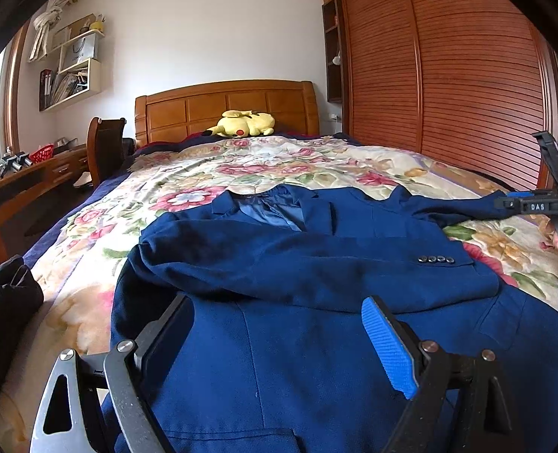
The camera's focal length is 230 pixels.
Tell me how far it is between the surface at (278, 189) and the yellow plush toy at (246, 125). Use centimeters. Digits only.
109.0
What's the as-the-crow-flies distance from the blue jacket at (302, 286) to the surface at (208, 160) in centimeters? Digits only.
100.6
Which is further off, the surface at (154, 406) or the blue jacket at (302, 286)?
blue jacket at (302, 286)
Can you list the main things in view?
There is a bed with a floral cover, a dark blue garment, a yellow plush toy, a slatted wardrobe, a desk, a chair, wall shelves and some robot grippers.
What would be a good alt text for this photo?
Robot grippers around a dark blue garment spread out on a bed in a bedroom.
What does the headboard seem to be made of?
It seems to be made of wood.
